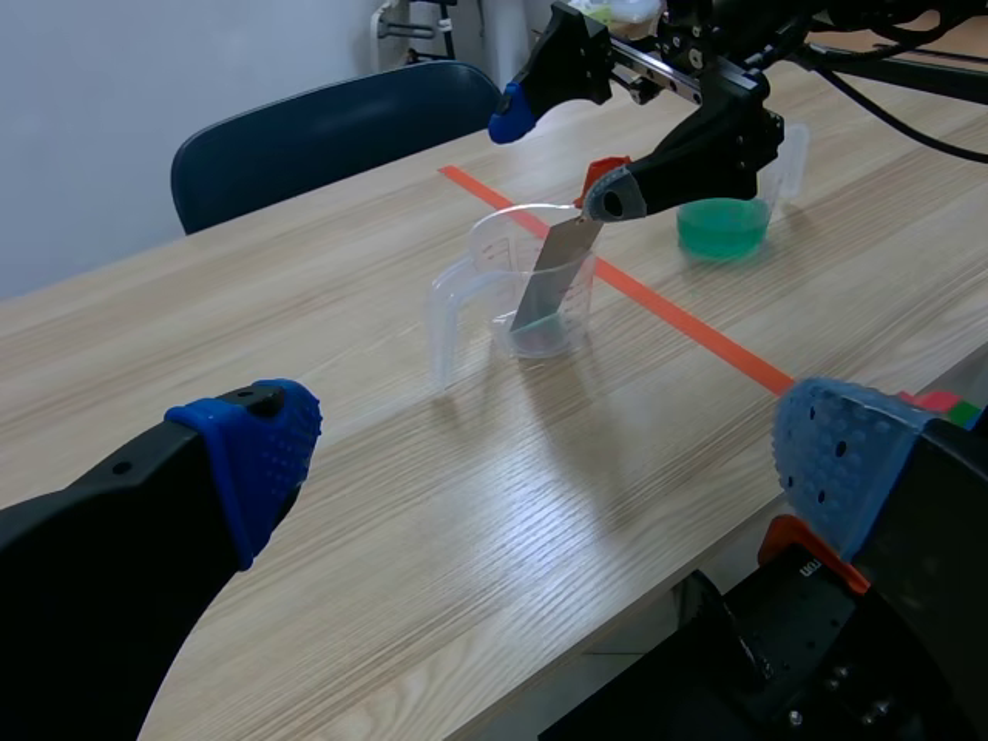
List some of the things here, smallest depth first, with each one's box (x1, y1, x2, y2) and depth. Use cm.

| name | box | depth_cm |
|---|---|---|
| metal spatula | [511, 215, 604, 332] | 38.0 |
| clear plastic measuring cup | [428, 204, 594, 389] | 41.2 |
| cup with green liquid | [678, 124, 809, 261] | 49.7 |
| dark blue chair | [171, 62, 500, 233] | 70.4 |

